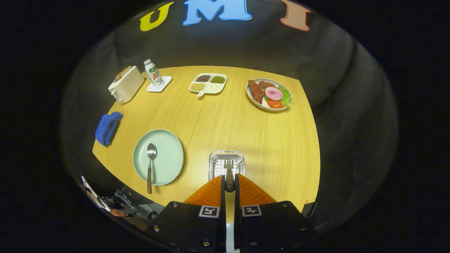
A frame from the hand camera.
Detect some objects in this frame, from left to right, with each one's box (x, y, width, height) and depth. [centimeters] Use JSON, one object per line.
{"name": "light green plate", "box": [133, 129, 51, 56], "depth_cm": 30.6}
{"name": "white bottle", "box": [143, 59, 22, 29], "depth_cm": 39.9}
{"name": "spoon", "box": [147, 143, 9, 51], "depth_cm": 31.4}
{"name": "white coaster", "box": [147, 76, 25, 16], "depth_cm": 48.4}
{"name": "white divided dish", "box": [188, 73, 39, 24], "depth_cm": 45.6}
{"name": "plate of food", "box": [188, 73, 39, 24], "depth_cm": 47.3}
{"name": "plate of food", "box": [246, 78, 47, 33], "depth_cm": 41.7}
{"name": "white divided dish", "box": [246, 78, 46, 33], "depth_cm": 41.4}

